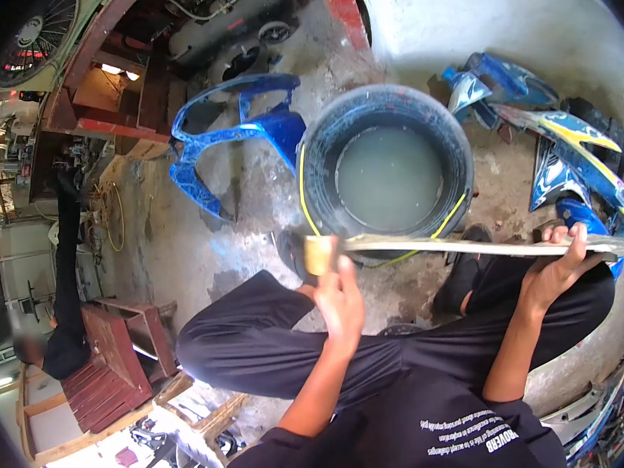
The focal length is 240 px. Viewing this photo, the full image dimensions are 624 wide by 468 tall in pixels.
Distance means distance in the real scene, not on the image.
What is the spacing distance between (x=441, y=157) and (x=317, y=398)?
20.93 inches

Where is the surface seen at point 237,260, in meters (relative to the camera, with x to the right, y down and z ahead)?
(-0.285, 0.098, 0.884)

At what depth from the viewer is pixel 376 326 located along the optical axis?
691mm

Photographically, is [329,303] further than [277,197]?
No

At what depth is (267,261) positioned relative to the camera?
83.2cm

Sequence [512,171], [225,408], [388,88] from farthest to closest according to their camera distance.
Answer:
[225,408] → [512,171] → [388,88]

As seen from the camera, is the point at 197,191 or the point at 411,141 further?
the point at 197,191

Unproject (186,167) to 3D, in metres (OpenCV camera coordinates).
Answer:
(-0.359, -0.192, 0.599)

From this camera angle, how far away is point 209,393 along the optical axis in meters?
1.085

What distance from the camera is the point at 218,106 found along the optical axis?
2.765 feet

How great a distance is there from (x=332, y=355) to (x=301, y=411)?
11.2 cm

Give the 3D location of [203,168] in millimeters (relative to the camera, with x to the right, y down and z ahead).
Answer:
(-469, -286, 937)

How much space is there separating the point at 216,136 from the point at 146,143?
0.479 m

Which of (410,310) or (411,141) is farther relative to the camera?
(410,310)

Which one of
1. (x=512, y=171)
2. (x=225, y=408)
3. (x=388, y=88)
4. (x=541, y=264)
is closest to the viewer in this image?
(x=541, y=264)

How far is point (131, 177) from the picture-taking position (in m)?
1.189

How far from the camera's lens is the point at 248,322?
0.423m

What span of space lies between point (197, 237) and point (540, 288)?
42.93 inches

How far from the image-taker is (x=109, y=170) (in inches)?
52.29

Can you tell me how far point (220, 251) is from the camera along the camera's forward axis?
0.915 m

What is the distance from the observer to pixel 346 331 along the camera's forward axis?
31.8 centimetres

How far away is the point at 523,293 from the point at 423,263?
0.420 meters

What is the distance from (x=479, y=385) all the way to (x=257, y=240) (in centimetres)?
77.9
